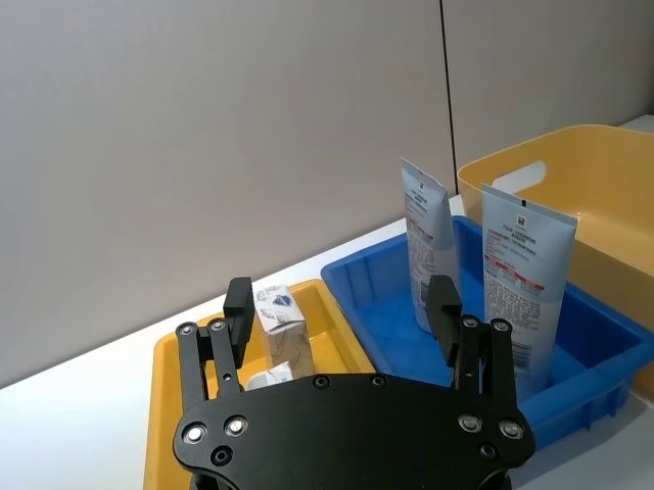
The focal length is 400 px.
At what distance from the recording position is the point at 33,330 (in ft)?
1.46

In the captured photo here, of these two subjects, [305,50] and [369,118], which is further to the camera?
[369,118]

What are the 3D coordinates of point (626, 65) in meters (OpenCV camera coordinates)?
(0.506, -0.303, 0.669)

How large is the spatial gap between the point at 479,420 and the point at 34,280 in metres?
0.47

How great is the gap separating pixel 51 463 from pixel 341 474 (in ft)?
1.36

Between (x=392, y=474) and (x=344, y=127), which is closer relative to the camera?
(x=392, y=474)

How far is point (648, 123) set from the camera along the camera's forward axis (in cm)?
71.9

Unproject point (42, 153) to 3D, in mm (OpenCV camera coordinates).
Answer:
(-267, -87, 374)

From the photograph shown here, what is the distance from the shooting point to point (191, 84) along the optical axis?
1.319ft

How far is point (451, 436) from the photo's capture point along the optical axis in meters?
0.11

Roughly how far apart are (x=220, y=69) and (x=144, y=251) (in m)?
0.22

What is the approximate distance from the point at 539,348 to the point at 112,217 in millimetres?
422

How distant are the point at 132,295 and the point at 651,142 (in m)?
0.58

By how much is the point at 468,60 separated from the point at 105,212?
0.49m

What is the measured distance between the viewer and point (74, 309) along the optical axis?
458 mm

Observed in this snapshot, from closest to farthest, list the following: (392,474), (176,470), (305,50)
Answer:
(392,474), (176,470), (305,50)

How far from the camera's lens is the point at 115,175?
411 mm

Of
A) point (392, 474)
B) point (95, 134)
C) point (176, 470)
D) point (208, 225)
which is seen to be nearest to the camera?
point (392, 474)

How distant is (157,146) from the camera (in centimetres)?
41.6

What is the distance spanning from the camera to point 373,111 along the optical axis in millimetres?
507

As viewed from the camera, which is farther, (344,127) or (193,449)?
(344,127)

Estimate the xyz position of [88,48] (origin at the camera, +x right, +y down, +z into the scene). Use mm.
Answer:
(-211, -175, 353)

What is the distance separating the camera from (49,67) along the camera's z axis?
0.35m
